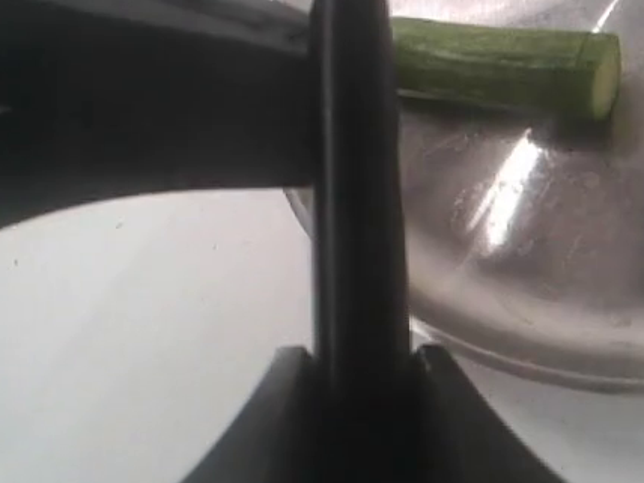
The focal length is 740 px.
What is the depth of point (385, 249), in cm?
10.1
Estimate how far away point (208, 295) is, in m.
0.270
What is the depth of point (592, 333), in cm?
19.6
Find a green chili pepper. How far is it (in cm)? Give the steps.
Location: (503, 66)
Endpoints: (501, 109), (507, 29)
Apparent span = √((507 - 501)² + (109 - 29)²) = 80 px
True span ≈ 2.3 cm
Distance = focal length × true span / apparent span = 740 × 2.3 / 80 = 21.3 cm
